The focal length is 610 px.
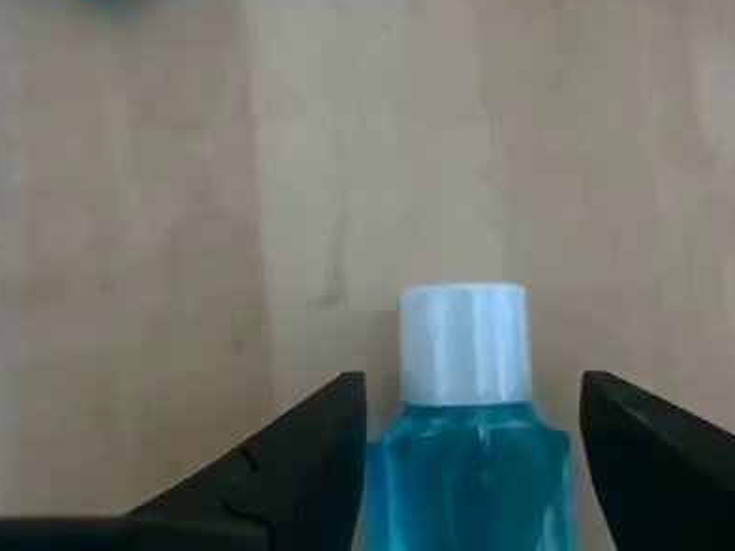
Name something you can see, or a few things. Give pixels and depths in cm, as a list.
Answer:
- white cap (465,346): 9.4 cm

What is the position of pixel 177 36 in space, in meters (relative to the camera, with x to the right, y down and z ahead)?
(-0.036, -0.046, 0.122)

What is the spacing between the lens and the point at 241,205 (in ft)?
0.38

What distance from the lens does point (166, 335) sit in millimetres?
113

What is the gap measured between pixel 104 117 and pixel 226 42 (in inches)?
1.07

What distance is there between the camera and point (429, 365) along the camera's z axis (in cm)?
9.5

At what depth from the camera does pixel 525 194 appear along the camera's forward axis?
12.0 cm

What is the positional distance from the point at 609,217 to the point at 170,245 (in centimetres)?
8.6

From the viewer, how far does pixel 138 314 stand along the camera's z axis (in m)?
0.11

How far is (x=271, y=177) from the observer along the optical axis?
0.12 metres

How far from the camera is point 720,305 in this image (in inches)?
4.66

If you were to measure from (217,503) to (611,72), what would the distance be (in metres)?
0.11

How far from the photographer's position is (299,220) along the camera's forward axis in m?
0.12

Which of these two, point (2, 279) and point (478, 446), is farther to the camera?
point (2, 279)

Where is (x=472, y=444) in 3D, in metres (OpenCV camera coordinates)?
(0.016, 0.026, 0.090)

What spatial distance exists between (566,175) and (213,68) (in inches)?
2.87

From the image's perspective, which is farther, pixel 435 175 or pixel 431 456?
pixel 435 175
